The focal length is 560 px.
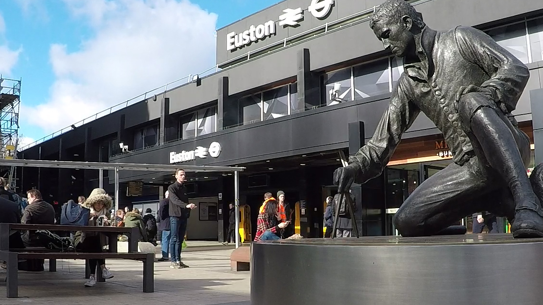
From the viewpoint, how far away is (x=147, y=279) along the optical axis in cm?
729

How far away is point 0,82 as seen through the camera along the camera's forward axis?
35.1m

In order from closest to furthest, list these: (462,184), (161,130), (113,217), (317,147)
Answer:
1. (462,184)
2. (113,217)
3. (317,147)
4. (161,130)

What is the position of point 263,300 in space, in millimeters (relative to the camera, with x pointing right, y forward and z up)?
(-41, 2727, -737)

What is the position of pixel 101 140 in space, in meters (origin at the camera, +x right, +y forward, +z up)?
(-10.91, 35.95, 0.76)

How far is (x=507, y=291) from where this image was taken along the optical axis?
208 cm

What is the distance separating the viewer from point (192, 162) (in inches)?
990

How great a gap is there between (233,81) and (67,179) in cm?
2026

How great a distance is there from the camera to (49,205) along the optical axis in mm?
8049

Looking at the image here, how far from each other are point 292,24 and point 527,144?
20897 mm

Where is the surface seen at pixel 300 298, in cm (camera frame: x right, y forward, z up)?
(13, 244, -65)

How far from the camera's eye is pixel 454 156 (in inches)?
136

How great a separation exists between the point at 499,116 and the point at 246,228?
23.6 metres

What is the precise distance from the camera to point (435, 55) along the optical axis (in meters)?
3.40

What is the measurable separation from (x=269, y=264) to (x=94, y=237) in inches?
234

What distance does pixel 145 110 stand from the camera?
30.5 metres

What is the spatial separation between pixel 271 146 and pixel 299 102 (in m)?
2.00

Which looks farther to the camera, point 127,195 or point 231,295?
point 127,195

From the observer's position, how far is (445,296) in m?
2.09

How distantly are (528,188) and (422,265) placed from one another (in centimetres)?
100

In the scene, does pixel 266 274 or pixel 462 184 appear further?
pixel 462 184

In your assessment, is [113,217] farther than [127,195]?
No

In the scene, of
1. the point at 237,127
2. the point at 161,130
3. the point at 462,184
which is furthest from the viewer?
the point at 161,130
